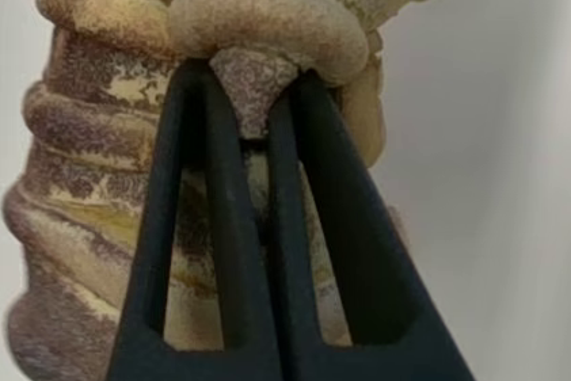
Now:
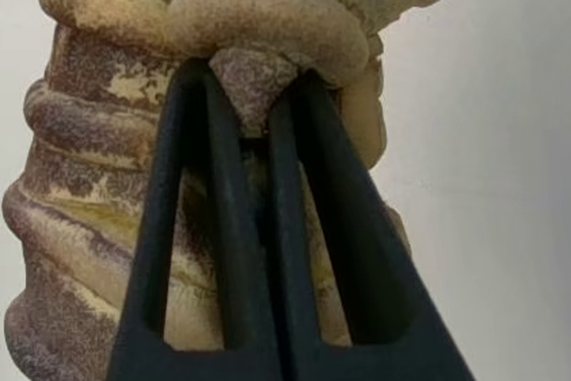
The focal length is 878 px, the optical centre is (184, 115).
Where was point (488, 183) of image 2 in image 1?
out of view
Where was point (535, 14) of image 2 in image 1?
out of view
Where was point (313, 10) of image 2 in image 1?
moved
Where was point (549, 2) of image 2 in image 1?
out of view
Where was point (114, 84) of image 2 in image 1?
moved
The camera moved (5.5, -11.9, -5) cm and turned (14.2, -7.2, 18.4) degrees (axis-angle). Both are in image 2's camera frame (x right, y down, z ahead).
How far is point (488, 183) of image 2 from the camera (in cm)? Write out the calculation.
Match in image 1: out of view, so can't triangulate
Estimated depth: about 25.5 cm
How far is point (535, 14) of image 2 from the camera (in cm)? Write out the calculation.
Match in image 1: out of view, so can't triangulate
Estimated depth: about 25.1 cm
